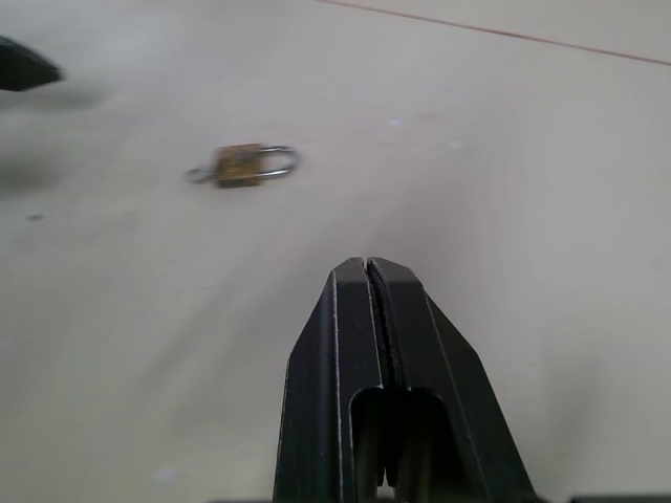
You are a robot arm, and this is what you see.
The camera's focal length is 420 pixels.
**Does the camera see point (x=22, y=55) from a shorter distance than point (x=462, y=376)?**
no

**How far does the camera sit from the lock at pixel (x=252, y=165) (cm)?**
about 20.5 cm

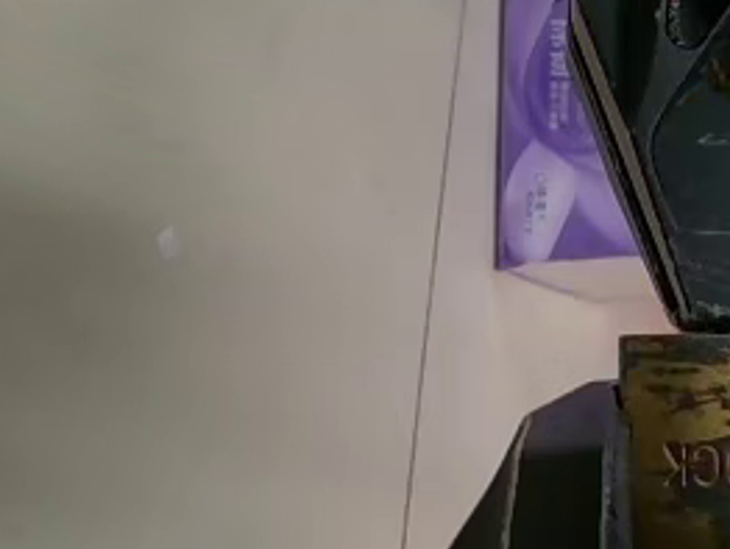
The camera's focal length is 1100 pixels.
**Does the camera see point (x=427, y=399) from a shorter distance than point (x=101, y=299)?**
no

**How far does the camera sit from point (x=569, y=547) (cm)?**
about 7.0 cm

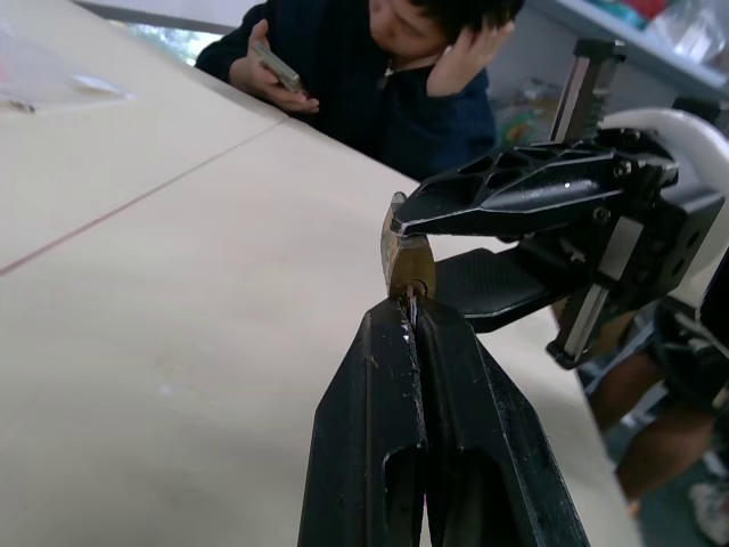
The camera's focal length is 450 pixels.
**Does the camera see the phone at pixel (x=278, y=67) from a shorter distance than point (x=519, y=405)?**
no

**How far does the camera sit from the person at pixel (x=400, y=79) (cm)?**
about 61.6 cm

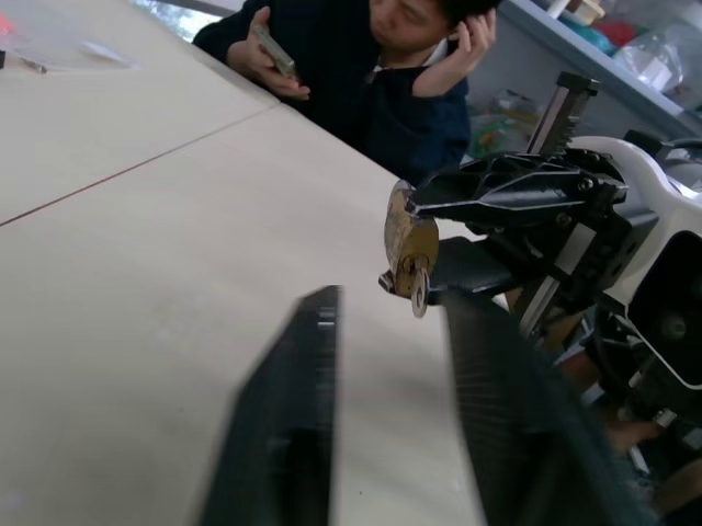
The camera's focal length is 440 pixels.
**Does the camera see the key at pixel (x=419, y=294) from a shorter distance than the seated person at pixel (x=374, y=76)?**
yes

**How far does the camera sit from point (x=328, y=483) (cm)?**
about 6.3 cm

